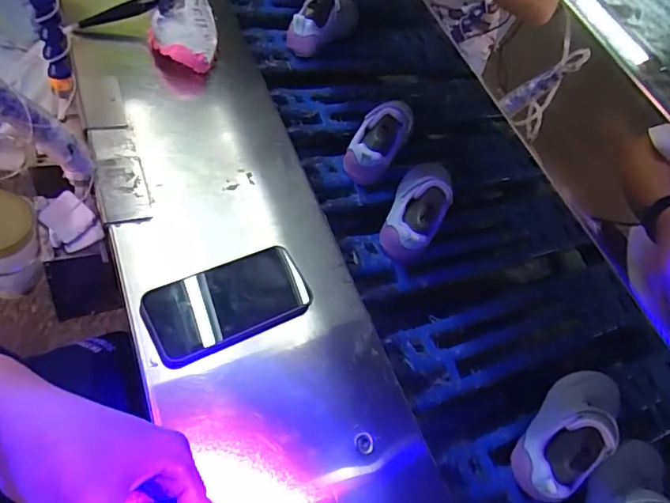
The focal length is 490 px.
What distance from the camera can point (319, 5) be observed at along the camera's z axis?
2.637 ft

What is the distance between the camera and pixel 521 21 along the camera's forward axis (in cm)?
121.8

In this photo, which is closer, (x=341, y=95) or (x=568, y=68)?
(x=568, y=68)

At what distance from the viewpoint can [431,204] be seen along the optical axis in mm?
615

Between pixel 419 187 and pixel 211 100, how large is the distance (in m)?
0.316

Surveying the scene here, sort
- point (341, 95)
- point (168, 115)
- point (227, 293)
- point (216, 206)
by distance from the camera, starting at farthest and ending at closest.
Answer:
point (341, 95) > point (168, 115) > point (216, 206) > point (227, 293)

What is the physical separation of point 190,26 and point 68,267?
0.400 m

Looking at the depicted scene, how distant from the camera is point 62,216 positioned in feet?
1.772

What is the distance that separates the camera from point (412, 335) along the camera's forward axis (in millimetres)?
596

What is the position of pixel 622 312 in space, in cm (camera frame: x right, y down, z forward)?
(42.3, 8.9, 71.6)

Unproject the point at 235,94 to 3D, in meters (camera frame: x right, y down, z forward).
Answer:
(-0.146, -0.229, 0.712)

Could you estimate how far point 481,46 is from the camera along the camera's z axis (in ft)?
3.449

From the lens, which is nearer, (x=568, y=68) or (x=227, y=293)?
(x=227, y=293)

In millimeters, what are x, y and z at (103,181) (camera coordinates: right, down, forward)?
(-257, -78, 540)

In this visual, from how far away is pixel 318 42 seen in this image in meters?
0.816

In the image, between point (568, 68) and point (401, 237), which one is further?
point (568, 68)

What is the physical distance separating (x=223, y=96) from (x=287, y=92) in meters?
0.125

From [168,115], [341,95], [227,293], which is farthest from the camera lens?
[341,95]

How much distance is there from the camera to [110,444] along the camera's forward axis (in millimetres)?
258

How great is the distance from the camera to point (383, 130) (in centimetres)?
67.2

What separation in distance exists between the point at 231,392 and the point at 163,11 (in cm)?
55.4

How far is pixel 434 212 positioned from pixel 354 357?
212 mm

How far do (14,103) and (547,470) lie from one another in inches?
24.24
